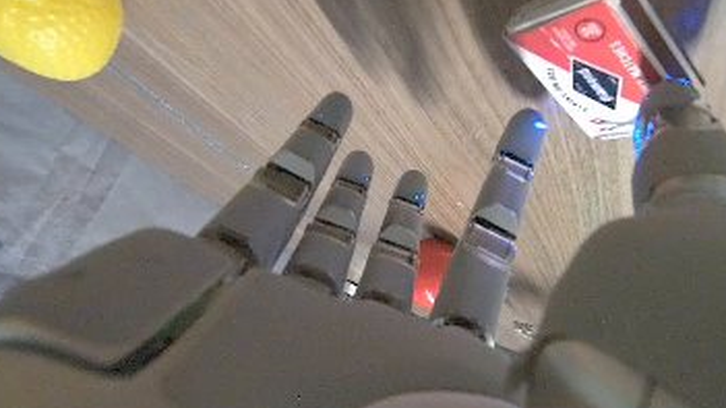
### I'm trying to figure out if the point at [298, 23] or the point at [580, 38] is closer to the camera. Which?
The point at [580, 38] sits closer.

### What depth does the camera see the point at [383, 48] at (cm)?
Its depth is about 19.3 centimetres.

### What is the distance between the point at [226, 150] and the point at [267, 119], measured point to point (cm)?
13.4 centimetres

### Straight-line distance, the point at [652, 42] to the point at [383, 48] (cm)?
Just about 10.5 centimetres.

### does the point at [652, 42] sit closer to the lens than the point at [247, 7] does
Reply YES or NO.
YES

### For this image, is the camera closer to the point at [226, 150] or not, when compared with the point at [267, 119]? Reply YES or NO.
NO

